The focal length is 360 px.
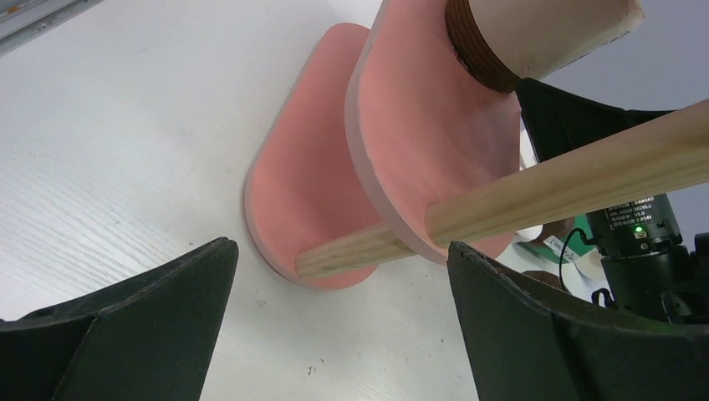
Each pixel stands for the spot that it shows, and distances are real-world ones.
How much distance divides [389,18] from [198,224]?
241mm

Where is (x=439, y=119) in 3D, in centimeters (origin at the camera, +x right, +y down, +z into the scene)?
(6.6, -6.5, 27.4)

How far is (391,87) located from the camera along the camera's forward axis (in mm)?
248

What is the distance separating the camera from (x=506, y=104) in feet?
1.156

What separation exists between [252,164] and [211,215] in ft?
0.237

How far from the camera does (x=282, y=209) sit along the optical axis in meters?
0.359

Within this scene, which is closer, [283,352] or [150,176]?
[150,176]

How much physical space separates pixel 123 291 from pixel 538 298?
0.328 feet

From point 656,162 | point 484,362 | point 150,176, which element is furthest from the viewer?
point 150,176

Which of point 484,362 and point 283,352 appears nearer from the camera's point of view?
point 484,362

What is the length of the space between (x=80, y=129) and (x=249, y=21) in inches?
9.40

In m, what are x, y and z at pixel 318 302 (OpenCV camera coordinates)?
(-0.036, 0.103, 0.386)

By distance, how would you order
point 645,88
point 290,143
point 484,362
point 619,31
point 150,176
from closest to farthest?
point 484,362 < point 619,31 < point 150,176 < point 290,143 < point 645,88

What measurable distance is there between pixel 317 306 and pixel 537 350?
0.325 metres

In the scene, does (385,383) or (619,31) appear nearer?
(619,31)

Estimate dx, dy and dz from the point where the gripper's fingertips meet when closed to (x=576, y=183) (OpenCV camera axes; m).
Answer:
(0.105, -0.027, 0.011)

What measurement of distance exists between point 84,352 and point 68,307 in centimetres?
1.6

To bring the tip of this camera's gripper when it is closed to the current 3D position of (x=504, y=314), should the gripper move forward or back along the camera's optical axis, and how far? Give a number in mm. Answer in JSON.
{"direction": "back", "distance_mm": 56}

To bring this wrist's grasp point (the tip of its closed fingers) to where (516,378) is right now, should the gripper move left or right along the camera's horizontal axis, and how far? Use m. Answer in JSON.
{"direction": "right", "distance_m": 0.045}

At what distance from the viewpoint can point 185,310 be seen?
106 mm

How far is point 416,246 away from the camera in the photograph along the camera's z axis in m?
0.230

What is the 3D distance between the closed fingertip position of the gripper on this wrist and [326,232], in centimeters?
23.4

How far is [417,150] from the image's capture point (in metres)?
0.246

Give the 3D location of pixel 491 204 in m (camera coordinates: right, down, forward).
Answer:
(0.074, 0.000, 0.193)

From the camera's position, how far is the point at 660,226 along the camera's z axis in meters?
0.269

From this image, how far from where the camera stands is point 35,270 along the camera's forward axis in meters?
0.256

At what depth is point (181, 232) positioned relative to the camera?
1.059 ft
